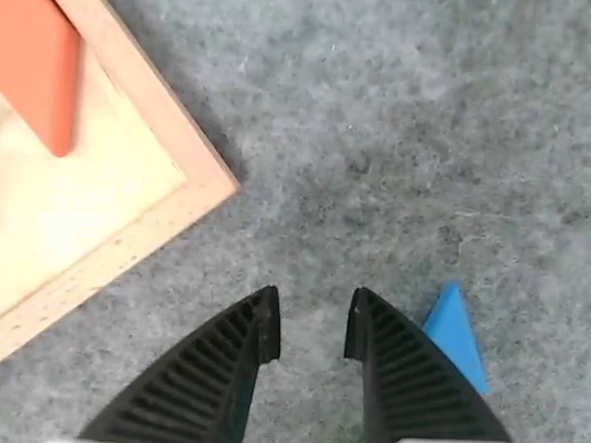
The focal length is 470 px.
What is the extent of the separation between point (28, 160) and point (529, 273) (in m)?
0.155

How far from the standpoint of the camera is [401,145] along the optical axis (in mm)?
141

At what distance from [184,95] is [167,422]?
0.302 feet

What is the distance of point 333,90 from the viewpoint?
0.139 metres

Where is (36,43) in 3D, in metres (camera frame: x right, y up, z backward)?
(-0.070, 0.048, -0.131)

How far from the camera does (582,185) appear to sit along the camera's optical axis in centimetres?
14.4

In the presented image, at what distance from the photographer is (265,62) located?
0.451 feet

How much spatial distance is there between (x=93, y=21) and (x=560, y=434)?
18.9 cm

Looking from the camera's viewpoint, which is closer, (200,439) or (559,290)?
(200,439)

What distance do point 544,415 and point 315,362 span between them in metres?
0.077

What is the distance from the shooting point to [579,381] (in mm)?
153

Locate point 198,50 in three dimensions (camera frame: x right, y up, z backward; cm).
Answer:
(-2.8, 4.9, -13.7)

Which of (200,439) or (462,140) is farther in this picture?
(462,140)

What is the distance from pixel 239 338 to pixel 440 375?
4.3 cm

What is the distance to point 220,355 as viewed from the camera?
98 millimetres

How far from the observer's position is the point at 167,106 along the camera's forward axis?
13.2 cm

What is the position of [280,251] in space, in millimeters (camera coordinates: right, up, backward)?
(-5, -9, -145)

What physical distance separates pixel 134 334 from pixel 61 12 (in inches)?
3.74

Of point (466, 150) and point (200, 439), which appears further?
point (466, 150)

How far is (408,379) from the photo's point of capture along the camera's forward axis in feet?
0.301

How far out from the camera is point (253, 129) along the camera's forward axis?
14.0cm
